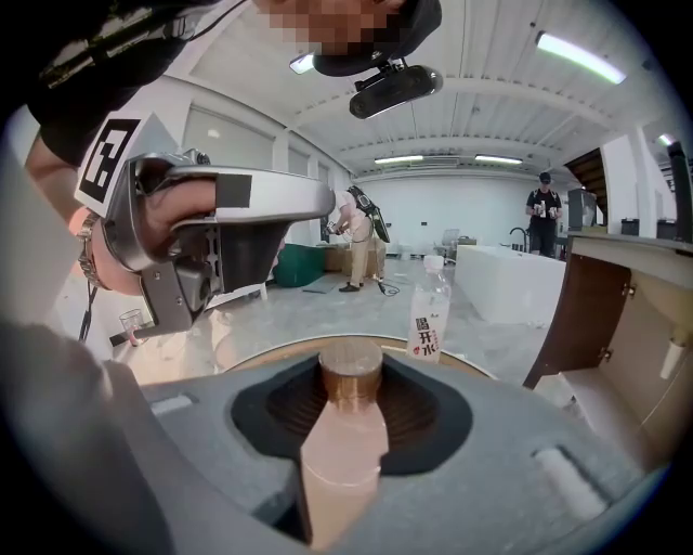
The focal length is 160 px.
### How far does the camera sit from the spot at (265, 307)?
approx. 1.71 meters

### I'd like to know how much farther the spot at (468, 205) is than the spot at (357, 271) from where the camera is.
approx. 1.95 meters

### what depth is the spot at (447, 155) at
approx. 3.24 meters

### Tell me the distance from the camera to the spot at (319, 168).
approx. 3.87 meters

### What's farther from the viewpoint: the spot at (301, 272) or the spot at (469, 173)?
the spot at (469, 173)

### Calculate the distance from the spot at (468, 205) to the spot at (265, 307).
approx. 5.69 meters

